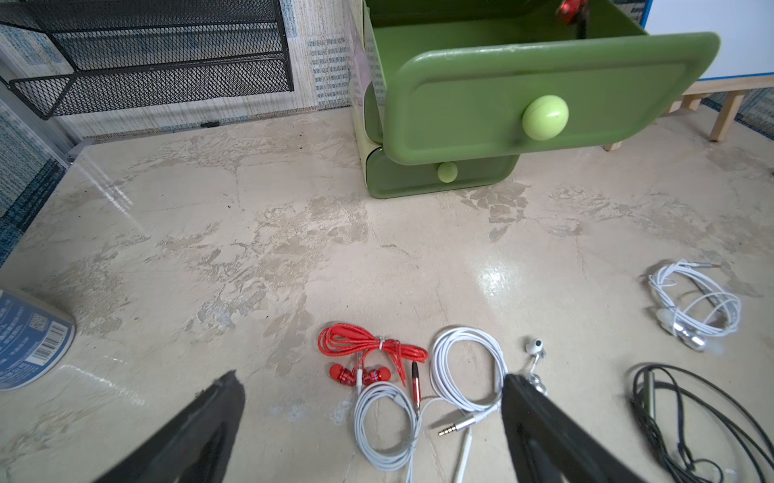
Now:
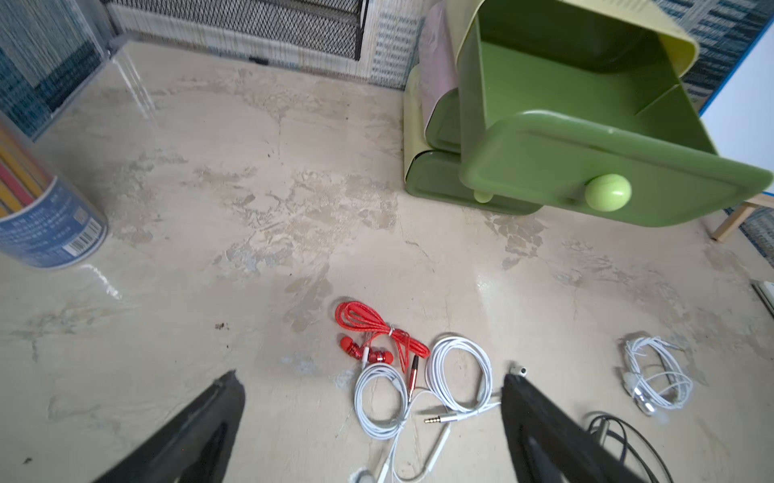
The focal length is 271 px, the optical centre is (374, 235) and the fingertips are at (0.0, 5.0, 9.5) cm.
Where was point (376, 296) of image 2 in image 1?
[362, 312]
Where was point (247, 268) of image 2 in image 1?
[221, 324]
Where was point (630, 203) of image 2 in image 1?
[571, 120]
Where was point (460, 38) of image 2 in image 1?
[360, 25]
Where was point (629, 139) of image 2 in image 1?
[537, 52]
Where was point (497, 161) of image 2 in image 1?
[415, 124]
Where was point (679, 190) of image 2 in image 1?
[624, 88]
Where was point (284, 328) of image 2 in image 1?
[267, 375]
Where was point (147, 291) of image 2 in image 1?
[121, 379]
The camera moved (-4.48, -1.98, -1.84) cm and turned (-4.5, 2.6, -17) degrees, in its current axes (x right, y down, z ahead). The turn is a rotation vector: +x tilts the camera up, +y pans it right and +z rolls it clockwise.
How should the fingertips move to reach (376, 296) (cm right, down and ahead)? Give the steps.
Match in image 1: (362, 312)
Lens distortion: small
Without the rotation = (362, 312) rotated by (4.5, -2.6, 17) degrees = (332, 282)
Parallax in x = 332 − 376 = -44 px
Pixels from centre = 332 − 374 = -42 px
Depth = (focal length × move right − pixels from centre × move ahead) ÷ parallax = (271 × (-4.48) − (-42) × (-1.84)) ÷ (-44) = (-1214.08 − 77.28) ÷ (-44) = -1291.36 ÷ (-44) = 29.3 cm
Right of the camera ≈ 0.3 cm
Down from the camera ≈ 6.3 cm
Offset = (right, down, depth) − fingertips = (0.3, 6.3, 29.3) − (0.0, 5.0, 9.5) = (0.3, 1.3, 19.8) cm
Between the fingers? no
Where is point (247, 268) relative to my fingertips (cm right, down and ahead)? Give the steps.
Match in image 1: (221, 324)
Lens distortion: small
Without the rotation = (221, 324) rotated by (4.5, -2.6, 17) degrees = (190, 253)
Parallax in x = 190 − 247 = -57 px
Pixels from centre = 190 − 374 = -184 px
Depth = (focal length × move right − pixels from centre × move ahead) ÷ parallax = (271 × (-4.48) − (-184) × (-1.84)) ÷ (-57) = (-1214.08 − 338.56) ÷ (-57) = -1552.64 ÷ (-57) = 27.2 cm
Right of the camera = (x − centre x) × depth ÷ focal length = (247 − 374) × 27.2 ÷ 271 = -12.7 cm
Down from the camera = (y − centre y) × depth ÷ focal length = (268 − 235) × 27.2 ÷ 271 = 3.3 cm
Offset = (right, down, depth) − fingertips = (-12.7, 3.3, 27.2) − (0.0, 5.0, 9.5) = (-12.7, -1.7, 17.7) cm
Between the fingers? no
